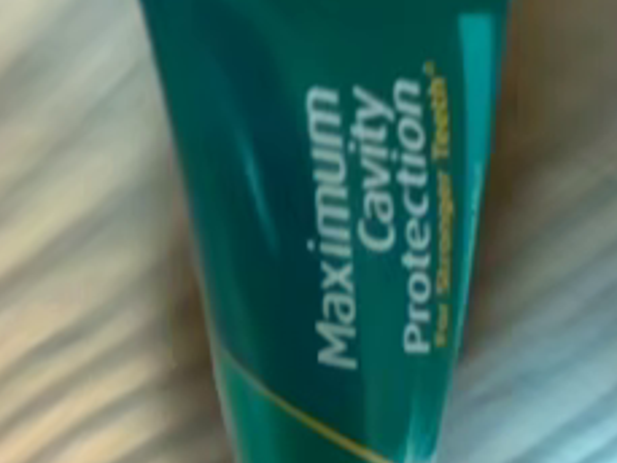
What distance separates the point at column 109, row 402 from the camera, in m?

0.111 m.

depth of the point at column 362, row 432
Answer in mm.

74 mm.

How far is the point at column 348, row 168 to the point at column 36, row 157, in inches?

1.7 in.

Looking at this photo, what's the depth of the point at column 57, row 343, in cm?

10.9 cm.

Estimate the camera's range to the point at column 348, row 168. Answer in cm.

7.4 cm.

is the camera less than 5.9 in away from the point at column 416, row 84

Yes.

